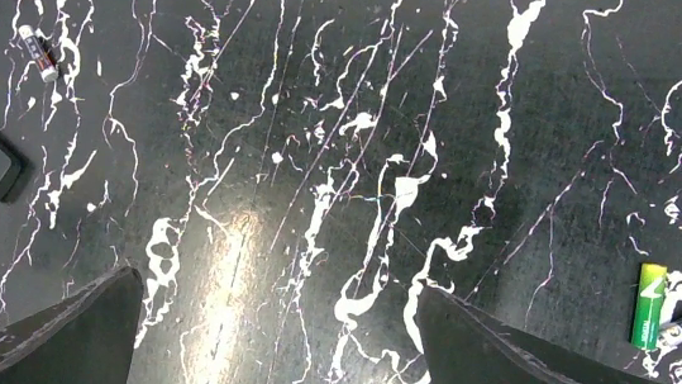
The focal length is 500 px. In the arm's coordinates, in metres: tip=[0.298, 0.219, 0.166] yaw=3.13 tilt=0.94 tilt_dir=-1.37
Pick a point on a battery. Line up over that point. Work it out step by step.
Battery: at (652, 273)
Going straight down, the gripper lands at: (353, 280)
Gap right in the image ≈ 0.153 m
Gap up in the image ≈ 0.004 m
Image right, in the arm's axes = (cos(yaw), sin(yaw)) = (cos(3.13), sin(3.13)) = (-1.000, 0.012)
Image up, in the arm's axes = (-sin(yaw), cos(yaw)) = (-0.012, -1.000)
Move = gap right · image right + gap up · image up = 0.153 · (-1.000, 0.012) + 0.004 · (-0.012, -1.000) = (-0.153, -0.002) m
New position = tip + move = (0.298, 0.219) + (-0.153, -0.002) = (0.145, 0.217) m
Length of the move = √((-0.153)² + (-0.002)²) = 0.153 m
Lined up already (within 0.02 m)? 0.153 ≥ 0.02, so no
